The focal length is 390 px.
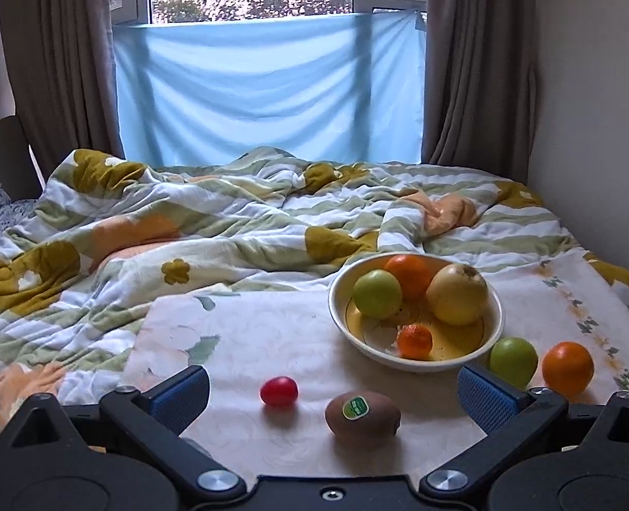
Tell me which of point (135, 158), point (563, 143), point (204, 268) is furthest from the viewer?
point (135, 158)

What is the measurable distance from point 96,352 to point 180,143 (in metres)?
1.149

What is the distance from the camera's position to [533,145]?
132.1 cm

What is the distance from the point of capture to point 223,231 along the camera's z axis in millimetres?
974

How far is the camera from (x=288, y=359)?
0.394m

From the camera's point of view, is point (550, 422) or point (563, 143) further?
point (563, 143)

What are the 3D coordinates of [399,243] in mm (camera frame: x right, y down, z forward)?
(180, -27, 817)

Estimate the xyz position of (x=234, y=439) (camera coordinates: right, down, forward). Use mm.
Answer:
(-72, 160, 310)

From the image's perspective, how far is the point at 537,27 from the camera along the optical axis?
1.124 m

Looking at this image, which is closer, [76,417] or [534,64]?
[76,417]

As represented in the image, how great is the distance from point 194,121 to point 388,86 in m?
0.819

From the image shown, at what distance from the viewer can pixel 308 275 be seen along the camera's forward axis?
33.04 inches

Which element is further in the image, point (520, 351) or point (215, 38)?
point (215, 38)

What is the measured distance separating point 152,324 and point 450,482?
44.4 cm

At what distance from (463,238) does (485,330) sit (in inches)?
24.26

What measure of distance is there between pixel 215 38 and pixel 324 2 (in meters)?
0.456

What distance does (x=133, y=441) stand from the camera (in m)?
0.072

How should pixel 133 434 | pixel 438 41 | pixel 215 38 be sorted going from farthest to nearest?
1. pixel 215 38
2. pixel 438 41
3. pixel 133 434

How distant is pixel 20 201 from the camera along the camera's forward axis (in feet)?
3.668

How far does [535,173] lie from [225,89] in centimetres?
128.8

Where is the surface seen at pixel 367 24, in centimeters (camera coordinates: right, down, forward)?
(20.0, -93.3, 136.1)

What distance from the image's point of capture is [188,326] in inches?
17.23

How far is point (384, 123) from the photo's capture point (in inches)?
62.28
